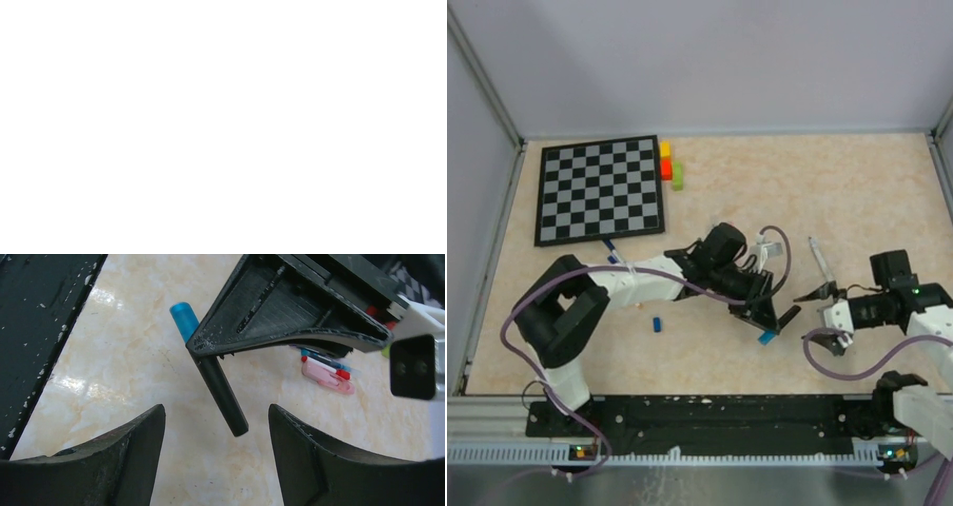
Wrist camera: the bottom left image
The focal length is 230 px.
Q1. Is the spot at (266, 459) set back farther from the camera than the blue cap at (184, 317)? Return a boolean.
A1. True

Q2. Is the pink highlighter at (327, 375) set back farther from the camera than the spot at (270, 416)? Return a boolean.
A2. True

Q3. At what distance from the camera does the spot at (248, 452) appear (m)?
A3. 0.280 metres.

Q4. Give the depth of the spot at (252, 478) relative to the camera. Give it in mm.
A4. 276 millimetres.

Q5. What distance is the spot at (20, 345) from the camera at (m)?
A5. 0.194 metres.

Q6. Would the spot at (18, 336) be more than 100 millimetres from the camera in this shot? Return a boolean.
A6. True

